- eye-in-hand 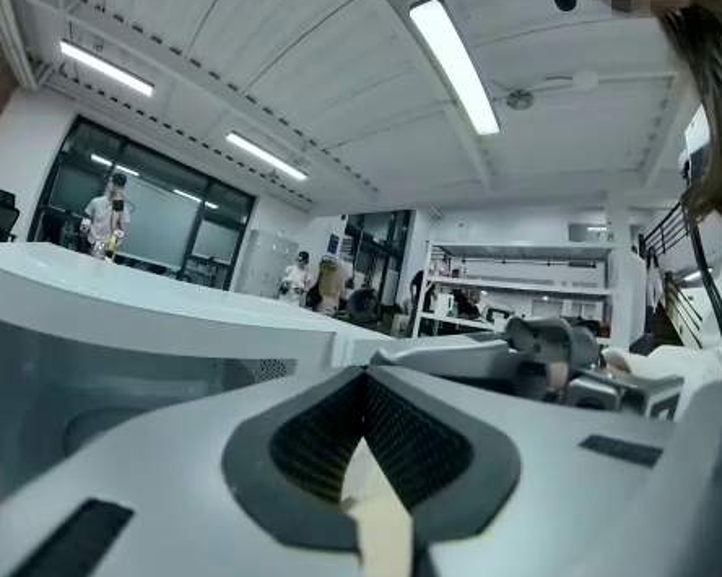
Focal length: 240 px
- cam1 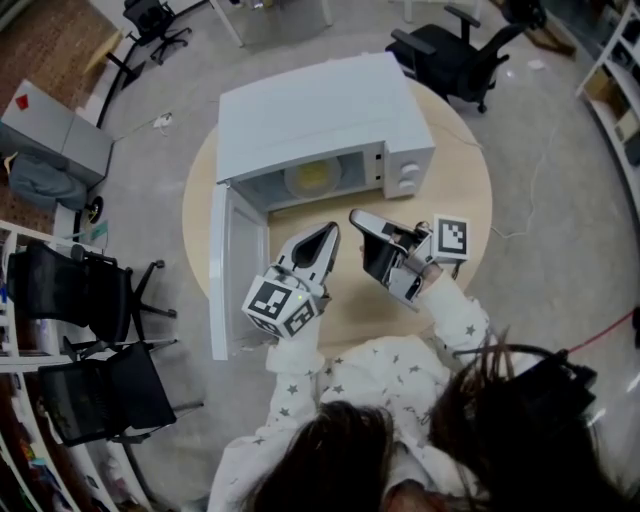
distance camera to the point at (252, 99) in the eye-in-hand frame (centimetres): 216
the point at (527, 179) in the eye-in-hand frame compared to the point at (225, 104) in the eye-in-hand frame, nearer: point at (225, 104) in the eye-in-hand frame
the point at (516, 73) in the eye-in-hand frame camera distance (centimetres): 129
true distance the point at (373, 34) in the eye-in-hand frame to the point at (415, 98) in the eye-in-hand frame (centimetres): 75
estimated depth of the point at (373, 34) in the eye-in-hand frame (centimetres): 126
